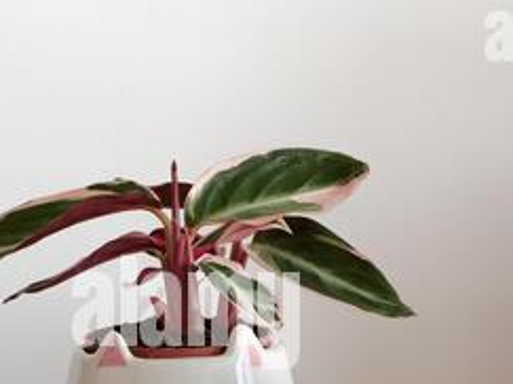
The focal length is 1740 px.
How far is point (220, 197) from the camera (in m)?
0.870
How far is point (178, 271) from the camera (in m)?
0.890
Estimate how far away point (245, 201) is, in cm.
86.9
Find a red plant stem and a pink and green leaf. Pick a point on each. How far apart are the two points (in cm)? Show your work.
Red plant stem: pixel (180, 273), depth ≈ 89.0 cm
Pink and green leaf: pixel (41, 222), depth ≈ 86.5 cm
Gap in the image plane ≈ 7.3 cm
Depth gap = 89.0 - 86.5 = 2.5 cm
Straight-line distance = √(gap in the image plane² + depth gap²) = √(7.3² + 2.5²) = 7.7 cm
